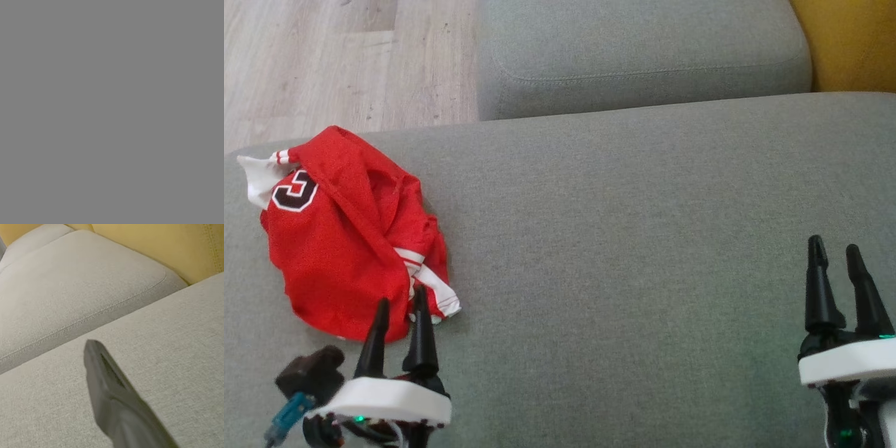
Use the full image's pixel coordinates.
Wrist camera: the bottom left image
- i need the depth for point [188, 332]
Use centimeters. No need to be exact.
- 38 centimeters
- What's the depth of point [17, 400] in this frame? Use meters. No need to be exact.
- 0.37 meters
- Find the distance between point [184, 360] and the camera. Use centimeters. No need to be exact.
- 33 centimeters
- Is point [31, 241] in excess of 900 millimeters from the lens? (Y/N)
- Y
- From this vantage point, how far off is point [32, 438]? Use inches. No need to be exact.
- 12 inches
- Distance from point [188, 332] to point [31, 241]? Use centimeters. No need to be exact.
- 180 centimeters
